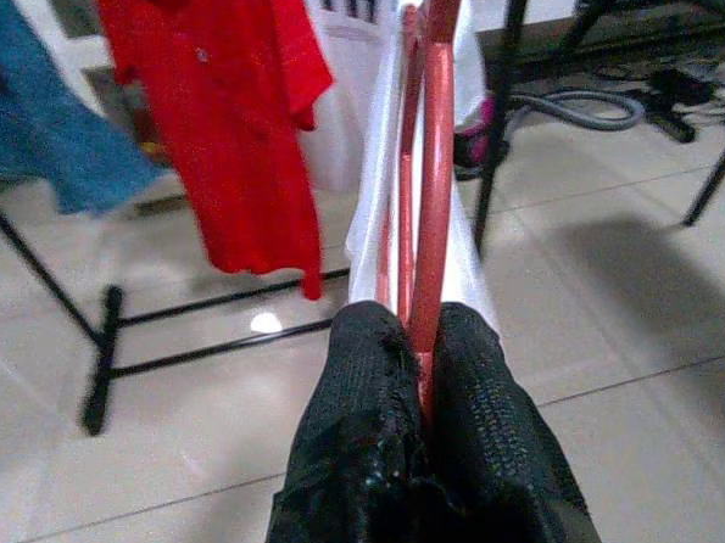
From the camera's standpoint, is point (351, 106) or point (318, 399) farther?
point (351, 106)

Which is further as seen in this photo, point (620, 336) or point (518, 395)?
point (620, 336)

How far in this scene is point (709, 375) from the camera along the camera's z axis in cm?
89.6

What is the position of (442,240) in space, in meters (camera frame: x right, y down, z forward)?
(0.014, -0.005, 0.083)

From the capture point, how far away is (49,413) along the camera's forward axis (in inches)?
38.22

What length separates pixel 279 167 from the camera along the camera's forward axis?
2.295 ft

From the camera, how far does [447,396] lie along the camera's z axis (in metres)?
0.069

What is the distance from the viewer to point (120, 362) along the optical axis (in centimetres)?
104.9

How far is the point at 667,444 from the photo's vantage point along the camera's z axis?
819 millimetres

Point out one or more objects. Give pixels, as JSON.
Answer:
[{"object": "red hanger", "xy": [431, 133]}]

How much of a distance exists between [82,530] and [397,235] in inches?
36.85

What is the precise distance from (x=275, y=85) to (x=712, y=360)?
3.020ft

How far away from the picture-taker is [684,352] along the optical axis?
932 mm

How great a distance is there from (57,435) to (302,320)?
51.5 cm

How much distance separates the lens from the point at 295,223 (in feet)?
2.518

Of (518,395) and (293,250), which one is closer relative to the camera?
(518,395)

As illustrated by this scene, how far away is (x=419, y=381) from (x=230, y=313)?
3.562ft

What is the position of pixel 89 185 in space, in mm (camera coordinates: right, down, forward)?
(-328, -103, 590)
